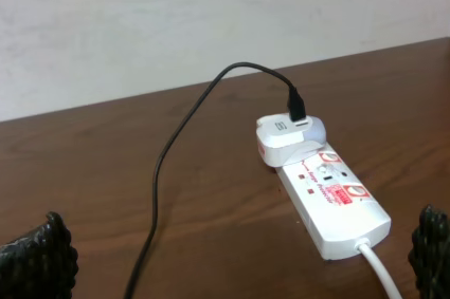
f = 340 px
fingers to the charger near (x=289, y=139) forward along the tool axis	0.23m.
the socket near (x=326, y=191) left/right from fingers	0.08m to the right.
depth reading for the socket near (x=326, y=191)	0.31m.
L/R of the charger near (x=289, y=139) w.r.t. gripper	Right.
